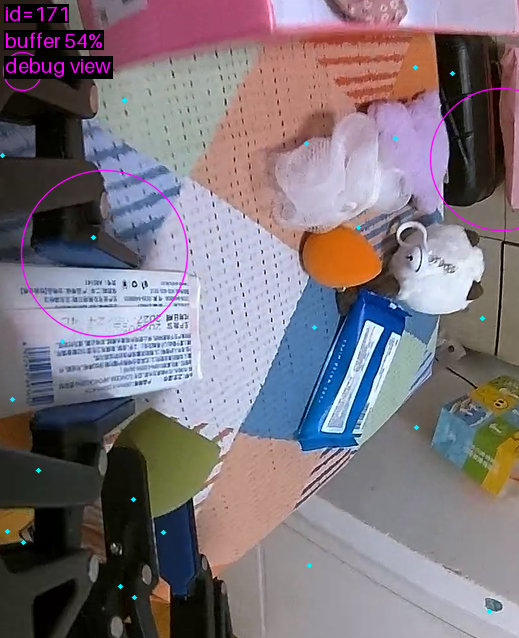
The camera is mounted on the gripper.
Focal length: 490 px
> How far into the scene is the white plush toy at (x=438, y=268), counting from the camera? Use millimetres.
362 mm
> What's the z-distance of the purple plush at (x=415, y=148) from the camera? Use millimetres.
333 mm
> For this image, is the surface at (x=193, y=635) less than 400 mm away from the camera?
yes
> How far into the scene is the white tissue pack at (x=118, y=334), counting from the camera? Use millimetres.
146 mm
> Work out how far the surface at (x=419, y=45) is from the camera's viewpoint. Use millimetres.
359 mm
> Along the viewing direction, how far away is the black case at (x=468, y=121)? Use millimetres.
771 mm
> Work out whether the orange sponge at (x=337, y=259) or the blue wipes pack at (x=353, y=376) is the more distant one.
the blue wipes pack
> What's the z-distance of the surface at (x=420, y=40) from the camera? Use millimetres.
357 mm
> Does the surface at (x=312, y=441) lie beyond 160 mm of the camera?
yes
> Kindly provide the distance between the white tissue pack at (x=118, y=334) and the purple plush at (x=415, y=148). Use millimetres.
278 mm
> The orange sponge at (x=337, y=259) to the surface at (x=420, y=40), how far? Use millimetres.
231 mm
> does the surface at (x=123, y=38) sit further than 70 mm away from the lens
yes
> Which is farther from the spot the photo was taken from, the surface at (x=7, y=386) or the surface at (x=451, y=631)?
the surface at (x=451, y=631)
